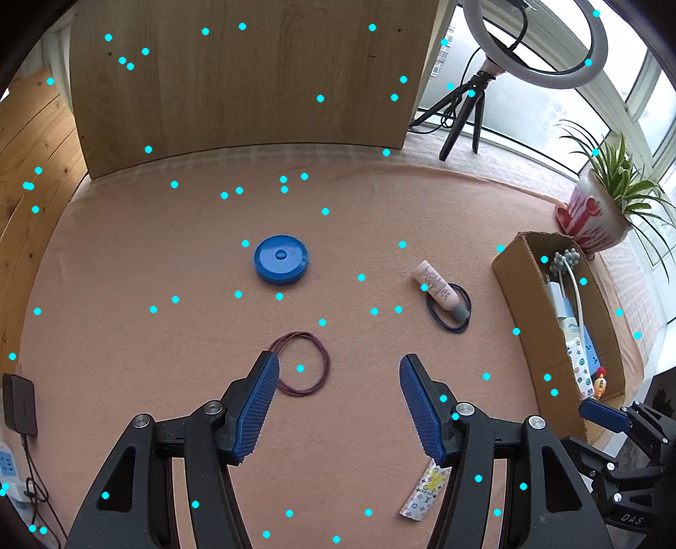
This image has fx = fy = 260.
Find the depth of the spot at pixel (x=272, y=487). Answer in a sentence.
It's roughly 14.8 centimeters from the lens.
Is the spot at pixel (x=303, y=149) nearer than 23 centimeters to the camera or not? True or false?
False
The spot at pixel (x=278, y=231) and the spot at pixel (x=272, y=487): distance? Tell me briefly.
Approximately 23.5 centimeters.
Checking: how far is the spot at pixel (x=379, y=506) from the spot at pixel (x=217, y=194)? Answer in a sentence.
The distance is about 35.7 centimeters.
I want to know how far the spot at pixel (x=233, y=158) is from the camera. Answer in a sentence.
It's 30.7 centimeters away.
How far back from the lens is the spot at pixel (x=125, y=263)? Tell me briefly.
About 20.9 centimeters from the camera.
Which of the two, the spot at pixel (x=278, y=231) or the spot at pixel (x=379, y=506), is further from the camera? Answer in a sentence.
The spot at pixel (x=278, y=231) is deeper.
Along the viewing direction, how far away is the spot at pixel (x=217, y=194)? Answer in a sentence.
The spot at pixel (x=217, y=194) sits about 27.1 centimeters away.
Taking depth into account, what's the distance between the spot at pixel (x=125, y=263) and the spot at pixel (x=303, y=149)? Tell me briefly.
Straight line: 28.1 centimeters.
